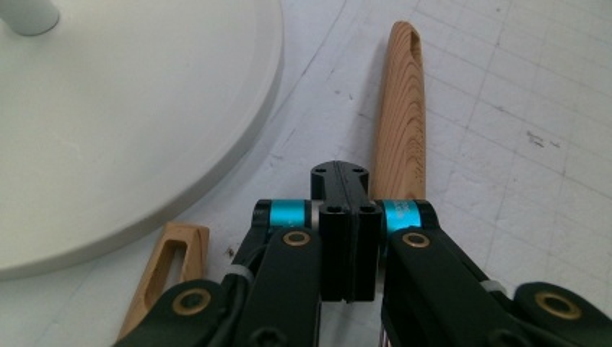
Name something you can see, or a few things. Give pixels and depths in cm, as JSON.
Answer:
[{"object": "wooden handle", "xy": [400, 123], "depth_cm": 12.3}]

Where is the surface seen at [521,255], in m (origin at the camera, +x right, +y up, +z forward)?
(0.087, -0.033, 0.125)

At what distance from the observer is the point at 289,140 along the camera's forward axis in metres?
0.135

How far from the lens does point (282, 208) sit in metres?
0.081

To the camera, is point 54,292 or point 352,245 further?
point 54,292

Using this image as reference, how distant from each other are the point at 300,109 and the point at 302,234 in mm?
81

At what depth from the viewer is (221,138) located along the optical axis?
4.74 inches

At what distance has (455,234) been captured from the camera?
4.96 inches

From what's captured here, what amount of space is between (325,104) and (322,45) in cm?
3.5

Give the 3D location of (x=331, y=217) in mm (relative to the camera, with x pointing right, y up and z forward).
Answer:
(6, -11, 76)

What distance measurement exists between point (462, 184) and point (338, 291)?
0.084m

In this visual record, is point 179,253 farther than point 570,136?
No

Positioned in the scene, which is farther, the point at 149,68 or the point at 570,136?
the point at 570,136

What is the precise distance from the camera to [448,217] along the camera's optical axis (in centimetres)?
12.8

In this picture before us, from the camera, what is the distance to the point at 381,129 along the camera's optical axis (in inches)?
4.99

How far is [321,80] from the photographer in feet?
0.485

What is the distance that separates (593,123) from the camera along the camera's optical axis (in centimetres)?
15.4

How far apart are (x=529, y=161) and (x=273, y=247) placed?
134 mm
